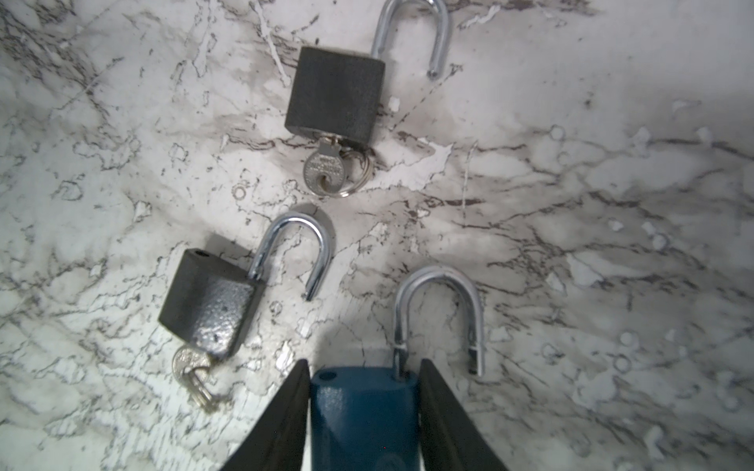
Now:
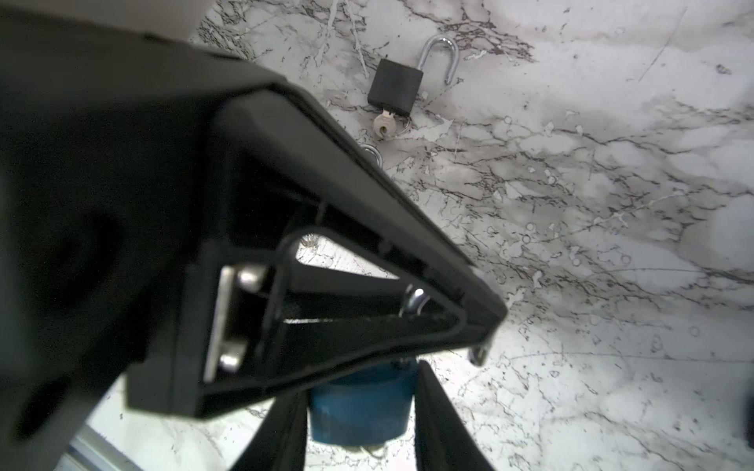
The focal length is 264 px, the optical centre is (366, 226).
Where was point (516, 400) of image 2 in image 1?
out of view
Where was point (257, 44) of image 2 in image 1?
[97, 53]
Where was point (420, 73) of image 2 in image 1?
[378, 65]
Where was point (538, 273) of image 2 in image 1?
[656, 431]
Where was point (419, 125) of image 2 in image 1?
[389, 162]
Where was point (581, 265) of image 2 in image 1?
[742, 408]
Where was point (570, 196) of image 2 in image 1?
[702, 272]
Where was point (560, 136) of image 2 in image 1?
[666, 152]
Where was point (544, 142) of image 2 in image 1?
[634, 169]
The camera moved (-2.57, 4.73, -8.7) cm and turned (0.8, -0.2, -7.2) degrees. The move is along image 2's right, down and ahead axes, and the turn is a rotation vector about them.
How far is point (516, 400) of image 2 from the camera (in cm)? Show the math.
In image 1: out of view, so can't triangulate
Estimated depth ~ 17.0 cm
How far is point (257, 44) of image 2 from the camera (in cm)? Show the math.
In image 1: (97, 53)
Lens distortion: small, but non-square pixels can throw off triangulation
Estimated depth ~ 20.9 cm
